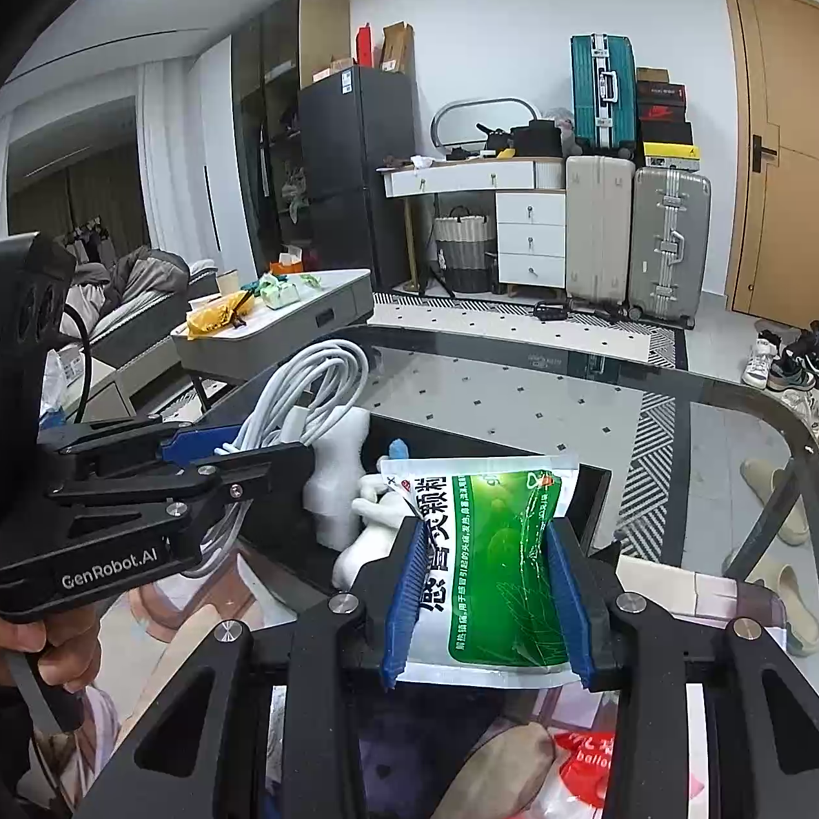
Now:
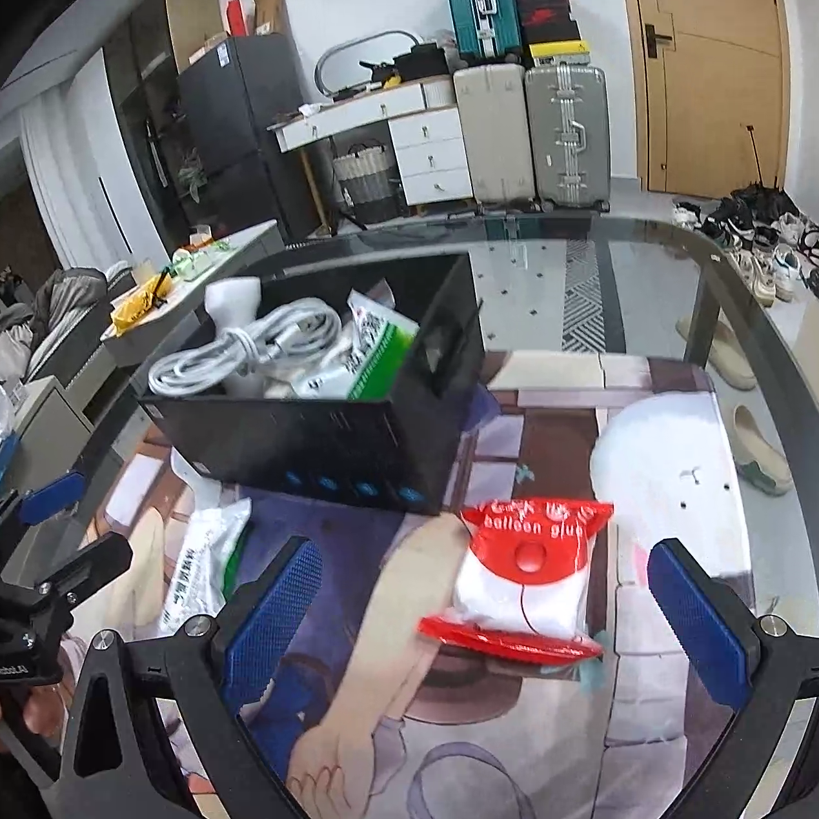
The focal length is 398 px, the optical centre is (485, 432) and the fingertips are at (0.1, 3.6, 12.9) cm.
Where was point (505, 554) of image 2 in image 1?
[588, 784]
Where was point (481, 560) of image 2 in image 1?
[568, 787]
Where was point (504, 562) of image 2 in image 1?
[587, 790]
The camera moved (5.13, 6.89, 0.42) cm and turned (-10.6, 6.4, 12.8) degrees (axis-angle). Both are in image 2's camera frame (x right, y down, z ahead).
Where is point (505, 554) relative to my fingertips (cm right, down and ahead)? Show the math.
Same point in image 1: (588, 784)
Lens distortion: too large to triangulate
Depth ≈ 13.9 cm
Right of the camera = (x - centre x) · depth / focal length = (505 - 485) · 13.9 / 398 = 0.7 cm
Down from the camera = (y - centre y) · depth / focal length = (554 - 432) · 13.9 / 398 = 4.3 cm
From the fingertips = (right, down, depth) - fingertips = (0.7, 4.3, 13.9) - (0.1, 3.6, 12.9) = (0.6, 0.7, 1.0) cm
Between the fingers? maybe
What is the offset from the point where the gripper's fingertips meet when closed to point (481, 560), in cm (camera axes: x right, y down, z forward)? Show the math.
Same point in image 1: (568, 787)
Lens distortion: too large to triangulate
Depth ≈ 13.9 cm
Right of the camera ≈ -0.2 cm
Down from the camera ≈ 4.7 cm
From the fingertips = (right, down, depth) - fingertips = (-0.2, 4.7, 13.9) - (0.1, 3.6, 12.9) = (-0.3, 1.1, 1.0) cm
Between the fingers? maybe
